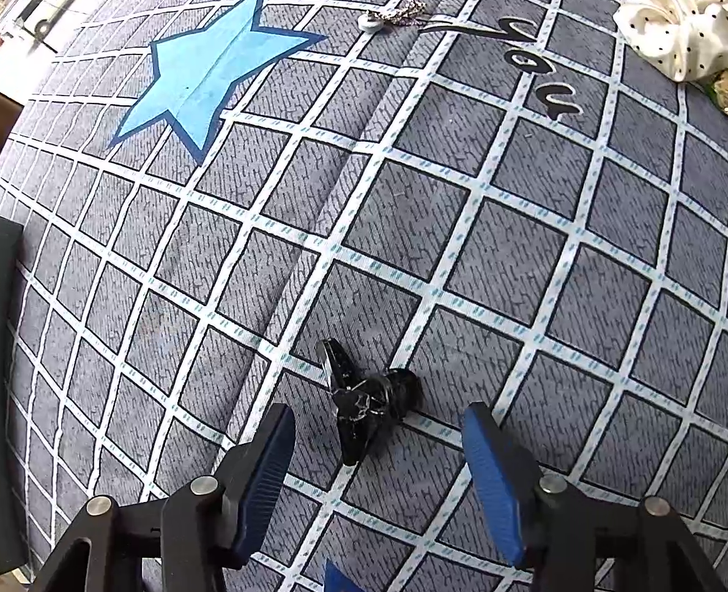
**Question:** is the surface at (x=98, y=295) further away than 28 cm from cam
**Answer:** no

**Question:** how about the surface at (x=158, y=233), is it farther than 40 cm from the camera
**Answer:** no

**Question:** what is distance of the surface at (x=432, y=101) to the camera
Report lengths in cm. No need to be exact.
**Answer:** 14 cm or so.

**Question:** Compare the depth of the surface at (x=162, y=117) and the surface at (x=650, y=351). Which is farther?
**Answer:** The surface at (x=162, y=117) is the more distant one.

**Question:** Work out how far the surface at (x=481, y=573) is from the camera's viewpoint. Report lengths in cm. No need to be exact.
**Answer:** It's 11 cm away.

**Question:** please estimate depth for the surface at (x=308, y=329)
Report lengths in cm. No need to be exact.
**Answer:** Looks like 13 cm.

